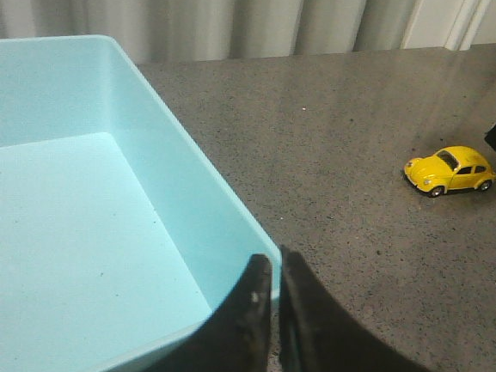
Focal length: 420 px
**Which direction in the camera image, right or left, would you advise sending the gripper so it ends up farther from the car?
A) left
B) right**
A

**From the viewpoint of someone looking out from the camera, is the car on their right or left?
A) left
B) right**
B

